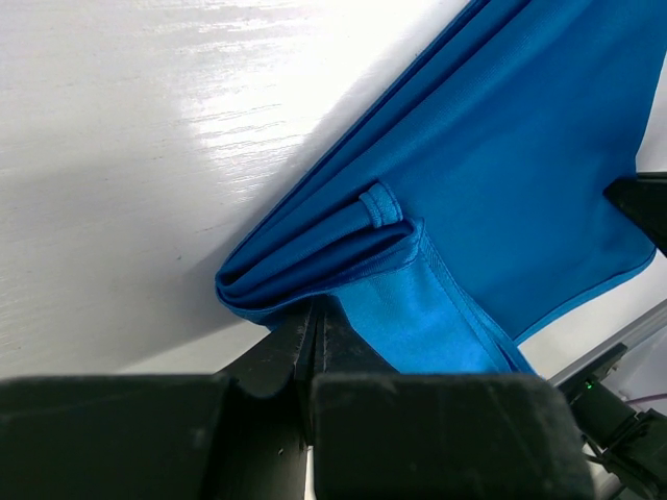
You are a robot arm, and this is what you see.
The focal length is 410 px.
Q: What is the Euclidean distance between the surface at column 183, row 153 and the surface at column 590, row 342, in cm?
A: Around 50.3cm
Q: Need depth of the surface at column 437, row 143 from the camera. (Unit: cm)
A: Around 13.5cm
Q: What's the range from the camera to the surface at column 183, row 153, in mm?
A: Around 98mm
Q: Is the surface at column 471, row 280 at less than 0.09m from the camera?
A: No
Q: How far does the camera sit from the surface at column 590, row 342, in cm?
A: Around 46.1cm
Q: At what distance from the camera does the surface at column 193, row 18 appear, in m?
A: Around 0.083m
